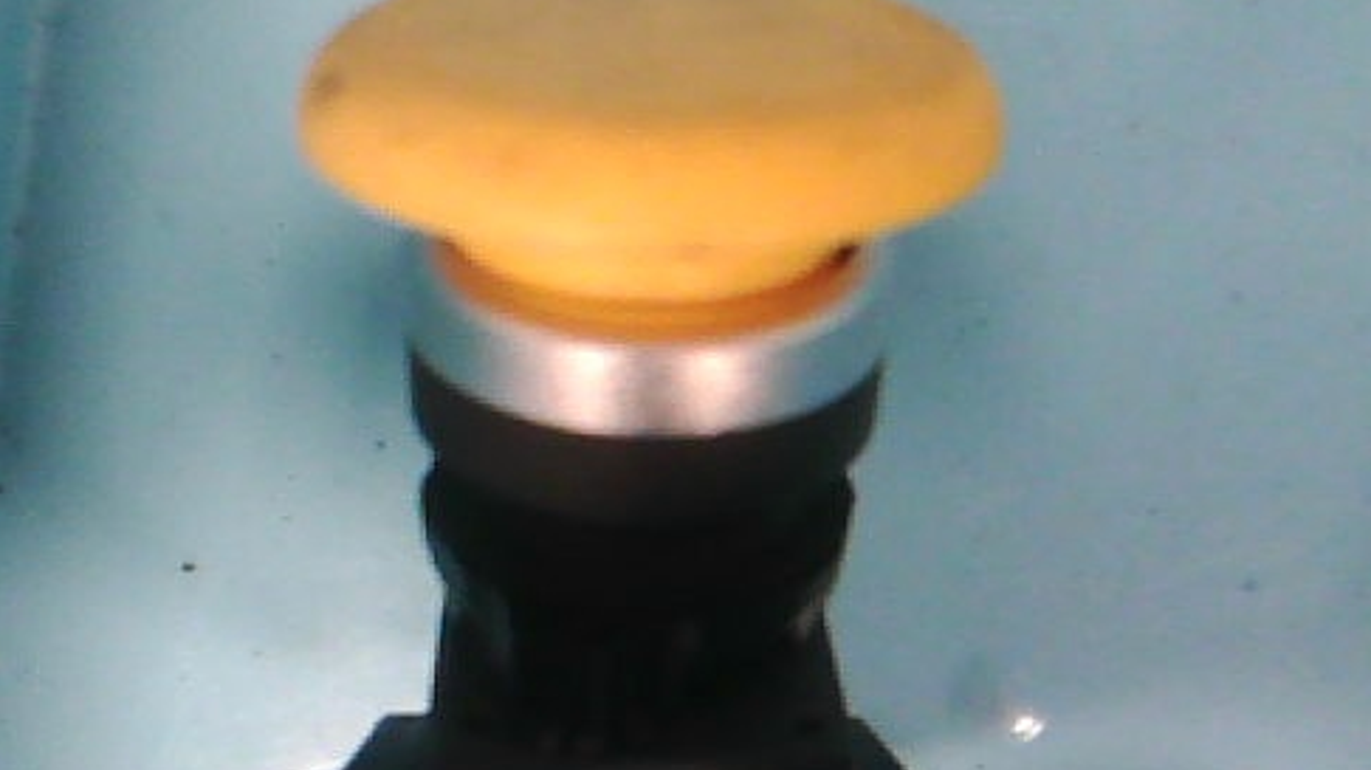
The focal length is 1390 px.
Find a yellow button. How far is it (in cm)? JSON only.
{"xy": [653, 263], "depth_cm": 7.8}
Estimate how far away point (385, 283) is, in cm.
15.7
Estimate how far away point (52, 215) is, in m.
0.159
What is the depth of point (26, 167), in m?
0.158
